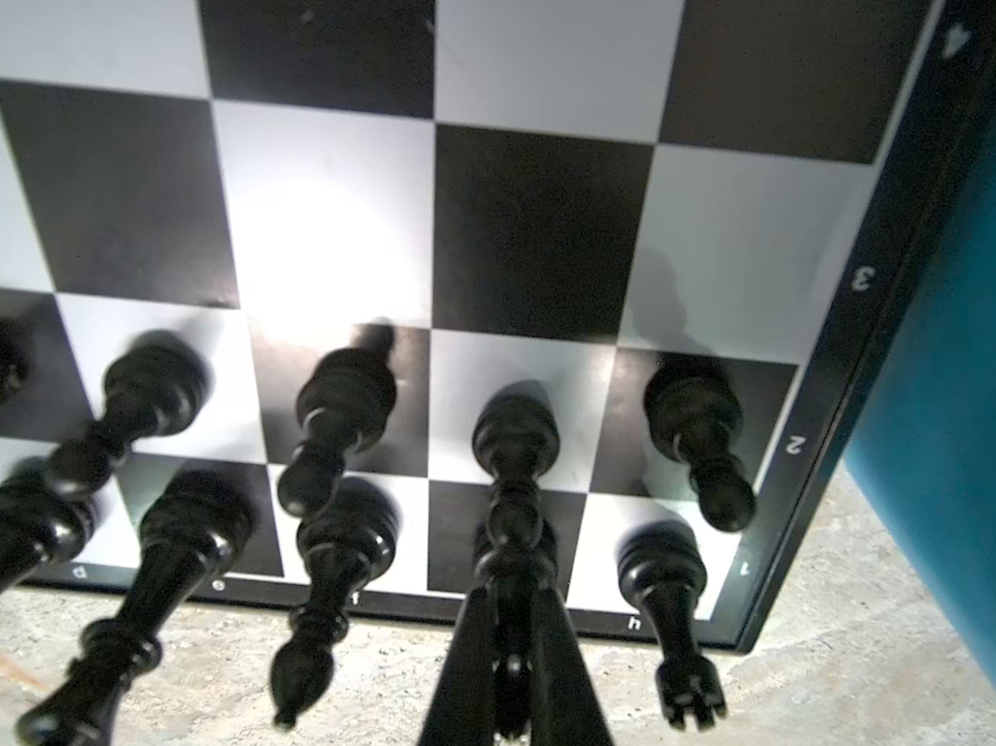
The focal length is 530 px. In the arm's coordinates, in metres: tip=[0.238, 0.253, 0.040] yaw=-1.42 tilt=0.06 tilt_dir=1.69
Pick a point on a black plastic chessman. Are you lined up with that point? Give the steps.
Black plastic chessman: at (344, 539)
Going straight down, the gripper lands at: (510, 533)
Offset right in the image ≈ -0.030 m
Offset up in the image ≈ 0.007 m
Image right, in the arm's axes = (cos(yaw), sin(yaw)) = (cos(-1.42), sin(-1.42)) = (0.150, -0.989)
Image up, in the arm's axes = (-sin(yaw), cos(yaw)) = (0.989, 0.150)
Move = offset right × image right + offset up × image up = -0.030 × (0.150, -0.989) + 0.007 × (0.989, 0.150) = (0.002, 0.031) m
Target = tip + move = (0.238, 0.253) + (0.002, 0.031) = (0.240, 0.284) m
Length of the move = √(0.002² + 0.031²) = 0.031 m
Lined up (within 0.02 m)? 0.031 ≥ 0.02, so no
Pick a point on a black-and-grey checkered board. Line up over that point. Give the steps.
Black-and-grey checkered board: at (507, 100)
Going straight down, the gripper lands at: (510, 533)
Offset right in the image ≈ 0.000 m
Offset up in the image ≈ 0.079 m
Image right, in the arm's axes = (cos(yaw), sin(yaw)) = (cos(-1.42), sin(-1.42)) = (0.150, -0.989)
Image up, in the arm's axes = (-sin(yaw), cos(yaw)) = (0.989, 0.150)
Move = offset right × image right + offset up × image up = 0.000 × (0.150, -0.989) + 0.079 × (0.989, 0.150) = (0.078, 0.012) m
Target = tip + move = (0.238, 0.253) + (0.078, 0.012) = (0.316, 0.265) m
Length of the move = √(0.078² + 0.012²) = 0.079 m
Lined up already (within 0.02 m)? 0.079 ≥ 0.02, so no
